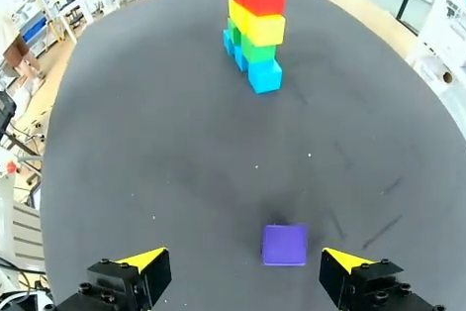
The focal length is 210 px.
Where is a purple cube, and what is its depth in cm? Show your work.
Pixel: (286, 244)
Endpoints: (262, 245), (307, 245)
Apparent size = 307 − 262 = 45 px
Physical size ≈ 3.2 cm
Depth = focal length × physical size ÷ apparent size = 210 × 3.2 ÷ 45 = 14.9 cm
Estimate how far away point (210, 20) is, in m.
0.31
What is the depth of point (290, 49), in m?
0.27
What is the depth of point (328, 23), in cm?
31.6
